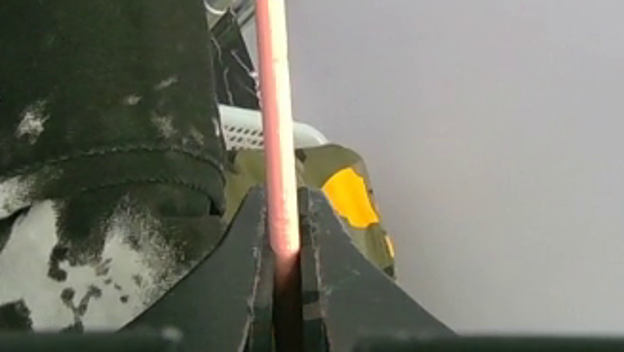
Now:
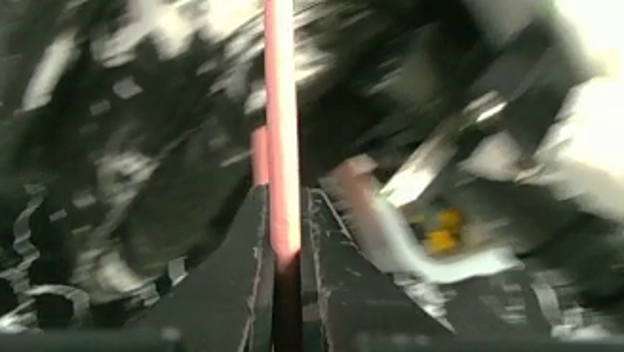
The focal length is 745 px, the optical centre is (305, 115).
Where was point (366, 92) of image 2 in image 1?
hidden
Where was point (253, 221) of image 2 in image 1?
on the gripper
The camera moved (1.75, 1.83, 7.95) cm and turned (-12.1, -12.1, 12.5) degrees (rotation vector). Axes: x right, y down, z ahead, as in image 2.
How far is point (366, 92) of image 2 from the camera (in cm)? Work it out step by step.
Match in image 1: hidden, so can't triangulate
Estimated depth ≈ 19.7 cm
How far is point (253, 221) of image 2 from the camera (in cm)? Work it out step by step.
Match in image 1: it moves with the camera, so can't triangulate
Estimated depth ≈ 12.1 cm
